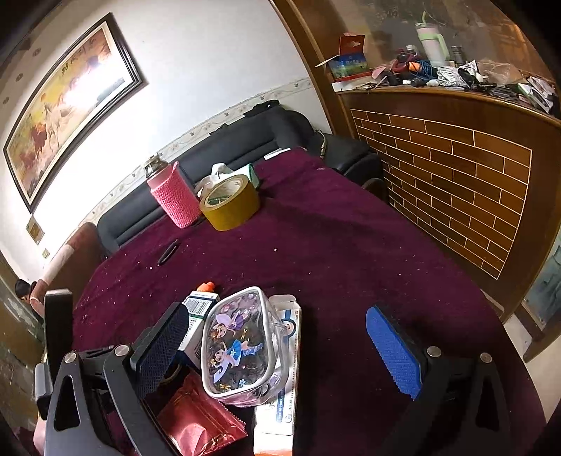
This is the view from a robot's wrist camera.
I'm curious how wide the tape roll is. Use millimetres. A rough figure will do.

Side to side, the width of the tape roll is about 98 millimeters.

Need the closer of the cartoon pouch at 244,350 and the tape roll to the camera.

Comparing the cartoon pouch at 244,350 and the tape roll, the smaller distance from the camera belongs to the cartoon pouch.

